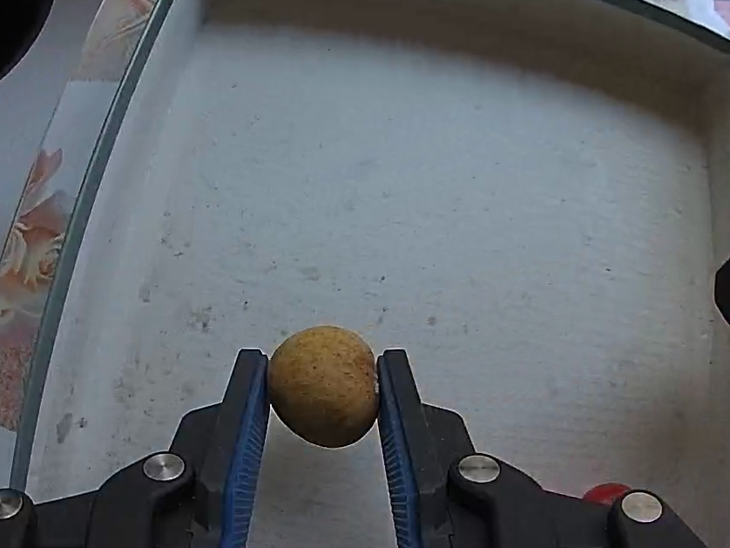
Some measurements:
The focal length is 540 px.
Which way should the shared white tray at (490, 165) be pushed to move it toward the middle of the photo, left or right?
left
Turned upside down by a half turn, would the image show the shared white tray at (490, 165) in its left half?
yes
